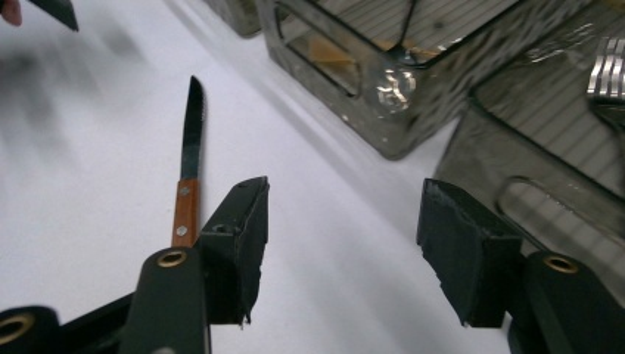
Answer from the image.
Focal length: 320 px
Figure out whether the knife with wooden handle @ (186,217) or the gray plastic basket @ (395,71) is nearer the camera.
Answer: the gray plastic basket
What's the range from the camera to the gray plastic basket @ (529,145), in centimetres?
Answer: approx. 12cm
